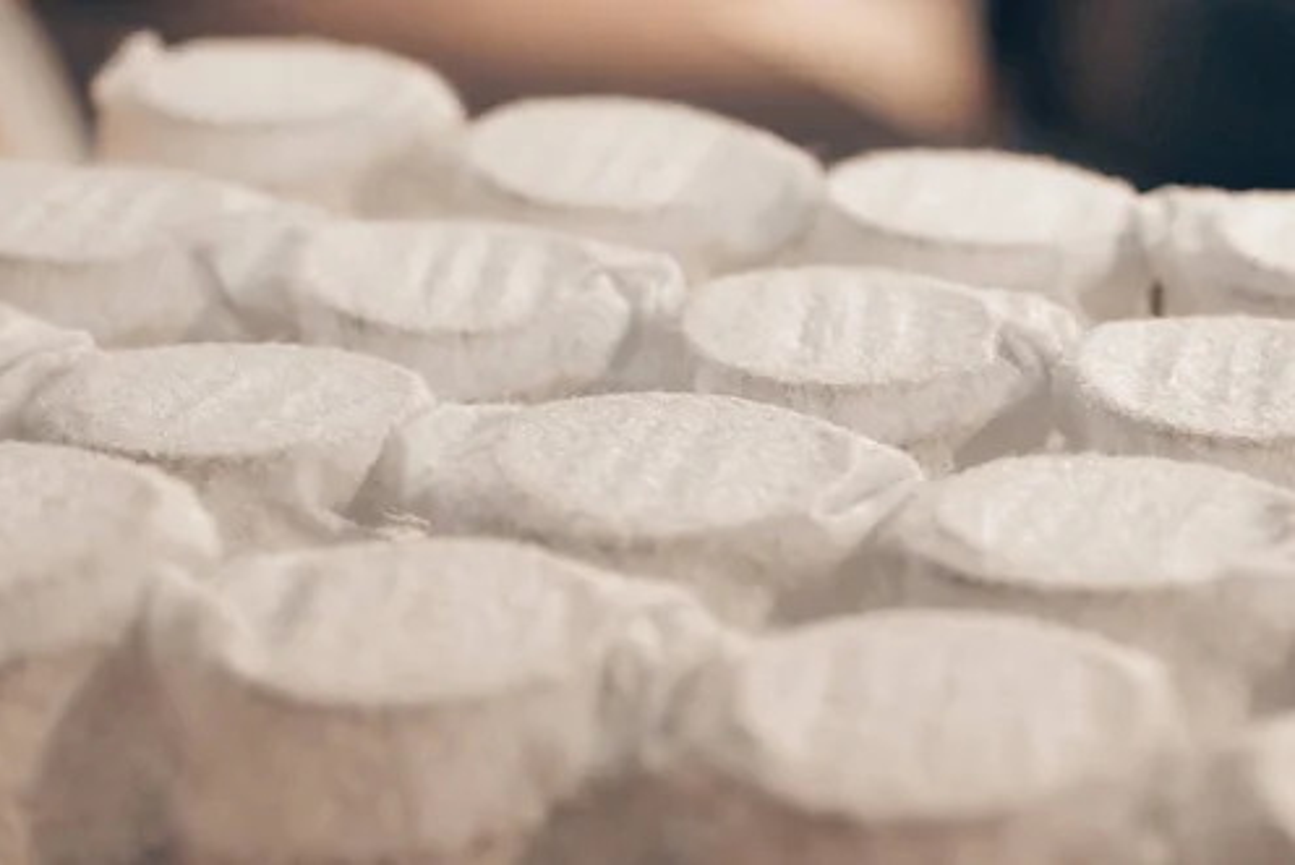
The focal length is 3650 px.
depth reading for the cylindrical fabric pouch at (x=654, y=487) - 44.2 centimetres.
